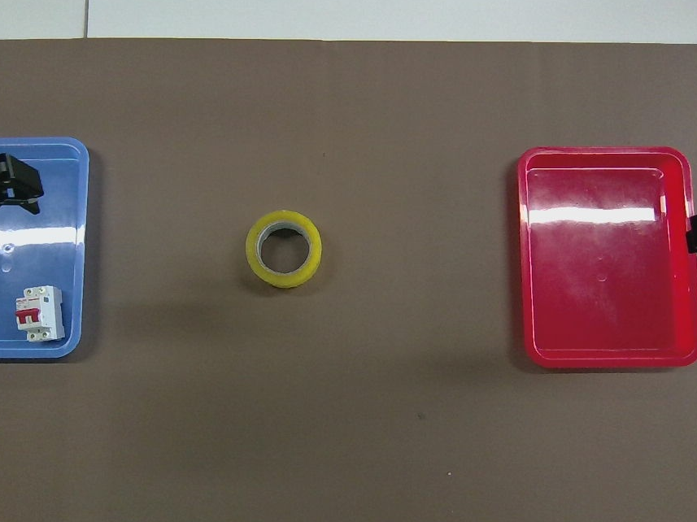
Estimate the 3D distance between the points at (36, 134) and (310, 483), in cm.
68.5
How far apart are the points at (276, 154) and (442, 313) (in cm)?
35.8
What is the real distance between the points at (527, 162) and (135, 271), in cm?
62.2
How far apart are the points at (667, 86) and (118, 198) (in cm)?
88.8
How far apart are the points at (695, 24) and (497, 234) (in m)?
0.49
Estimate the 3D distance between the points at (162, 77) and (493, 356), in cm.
67.7
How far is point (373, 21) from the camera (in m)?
0.91
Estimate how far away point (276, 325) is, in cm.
84.8
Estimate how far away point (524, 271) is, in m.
0.83
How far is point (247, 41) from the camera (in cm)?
89.4
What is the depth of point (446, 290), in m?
0.85
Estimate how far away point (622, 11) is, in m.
0.91
